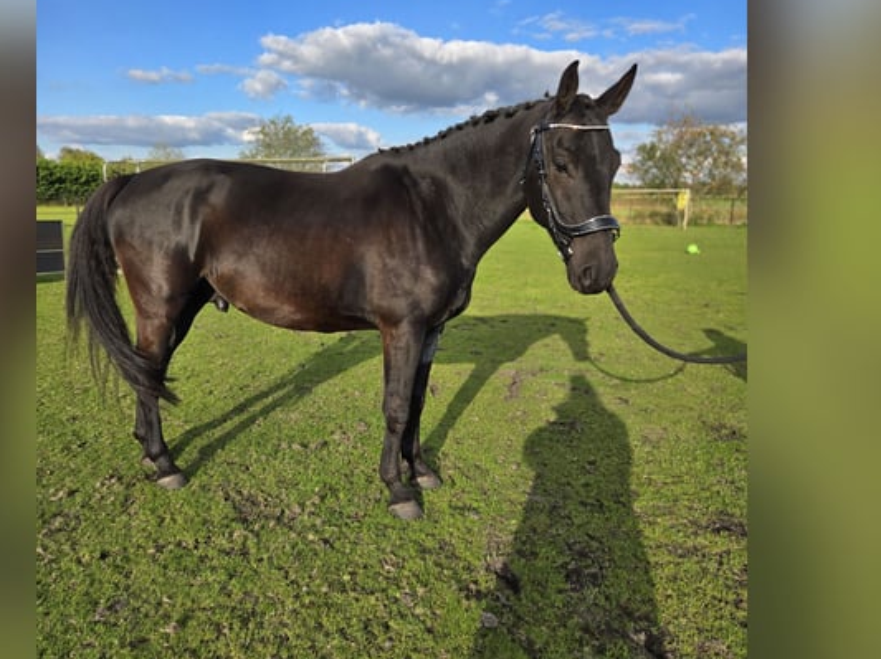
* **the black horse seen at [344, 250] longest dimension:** 2.3 meters
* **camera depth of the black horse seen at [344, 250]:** 2.8 meters
